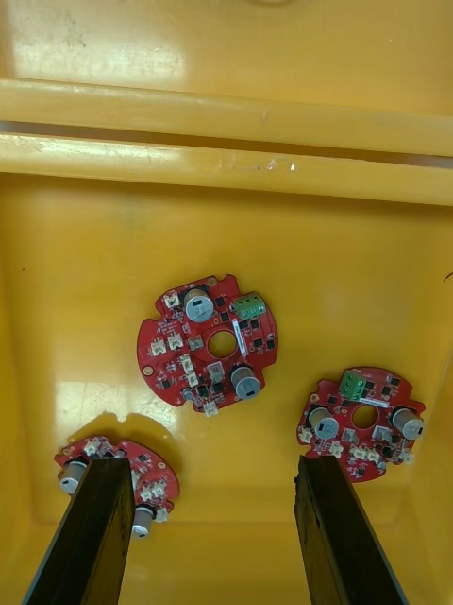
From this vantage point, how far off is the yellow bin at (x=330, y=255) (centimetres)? About 23.1 cm.
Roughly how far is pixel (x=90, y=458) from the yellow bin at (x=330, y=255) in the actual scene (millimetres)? About 218 mm.
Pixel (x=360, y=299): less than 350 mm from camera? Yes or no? yes
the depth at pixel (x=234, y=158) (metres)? Maybe 0.149 m.
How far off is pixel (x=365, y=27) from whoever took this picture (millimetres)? That's 191 mm.
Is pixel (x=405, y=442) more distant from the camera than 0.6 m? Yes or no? no
